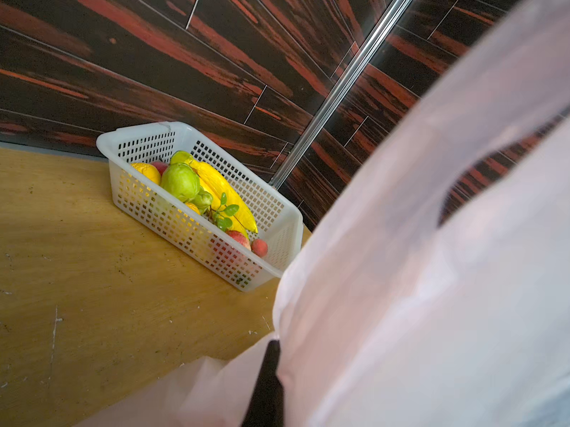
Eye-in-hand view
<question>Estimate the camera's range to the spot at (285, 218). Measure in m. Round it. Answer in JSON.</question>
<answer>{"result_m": 0.58}</answer>
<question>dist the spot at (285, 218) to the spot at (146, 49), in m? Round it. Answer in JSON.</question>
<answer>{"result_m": 0.40}</answer>
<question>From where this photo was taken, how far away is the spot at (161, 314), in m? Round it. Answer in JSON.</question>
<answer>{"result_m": 0.32}</answer>
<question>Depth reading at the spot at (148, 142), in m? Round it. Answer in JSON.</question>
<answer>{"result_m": 0.44}</answer>
